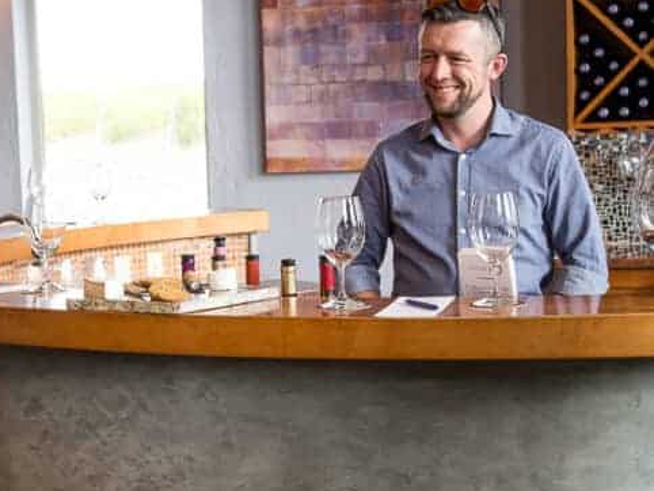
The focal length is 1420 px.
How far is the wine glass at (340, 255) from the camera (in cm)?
268.2
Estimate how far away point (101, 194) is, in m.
4.488
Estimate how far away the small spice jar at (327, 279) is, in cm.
264.1
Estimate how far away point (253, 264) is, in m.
2.916
